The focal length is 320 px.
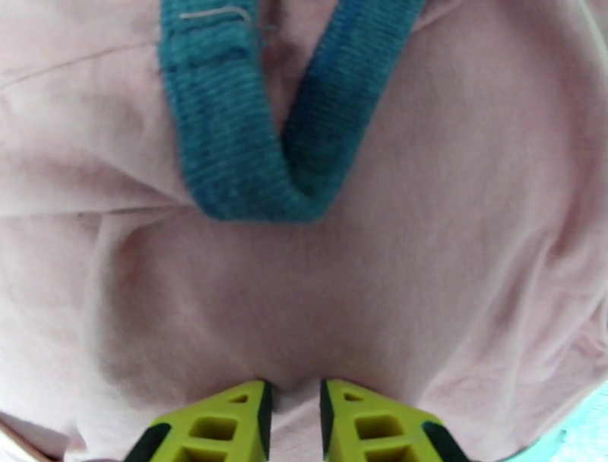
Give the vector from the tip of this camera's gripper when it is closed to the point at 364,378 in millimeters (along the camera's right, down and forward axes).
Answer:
(17, -5, 0)

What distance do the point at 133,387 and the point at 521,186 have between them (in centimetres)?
13.9

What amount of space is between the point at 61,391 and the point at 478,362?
15.9 centimetres

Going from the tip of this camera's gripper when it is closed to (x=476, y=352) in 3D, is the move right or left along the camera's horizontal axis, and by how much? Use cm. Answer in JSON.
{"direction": "right", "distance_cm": 5.9}

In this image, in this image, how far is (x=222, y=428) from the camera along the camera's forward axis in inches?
2.74

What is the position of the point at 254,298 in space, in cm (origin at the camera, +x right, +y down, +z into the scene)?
(-1.2, 1.6, 8.1)

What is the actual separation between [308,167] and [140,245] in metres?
0.047

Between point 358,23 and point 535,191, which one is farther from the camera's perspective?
point 535,191

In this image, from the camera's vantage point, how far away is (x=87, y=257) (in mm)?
74

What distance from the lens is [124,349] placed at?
0.267 feet

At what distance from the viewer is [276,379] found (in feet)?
0.295

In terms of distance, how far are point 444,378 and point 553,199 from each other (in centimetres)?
7.3

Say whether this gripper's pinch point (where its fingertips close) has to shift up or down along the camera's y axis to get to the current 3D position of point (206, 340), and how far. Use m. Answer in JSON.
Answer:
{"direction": "up", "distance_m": 0.019}

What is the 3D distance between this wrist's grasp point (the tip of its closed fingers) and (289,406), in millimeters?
9

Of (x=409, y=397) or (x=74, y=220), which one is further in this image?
(x=409, y=397)

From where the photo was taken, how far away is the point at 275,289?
81 millimetres

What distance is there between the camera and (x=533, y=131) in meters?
0.075

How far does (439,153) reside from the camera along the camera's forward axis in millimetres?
75

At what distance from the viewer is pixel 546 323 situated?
0.096 meters

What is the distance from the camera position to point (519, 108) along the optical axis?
0.073 m

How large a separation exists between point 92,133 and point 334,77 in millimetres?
59

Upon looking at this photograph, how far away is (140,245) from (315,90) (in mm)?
57

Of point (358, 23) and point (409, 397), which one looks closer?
point (358, 23)

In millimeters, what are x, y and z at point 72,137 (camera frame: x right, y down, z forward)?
(-57, -24, 60)

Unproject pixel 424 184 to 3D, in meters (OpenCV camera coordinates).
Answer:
(0.031, -0.013, 0.077)
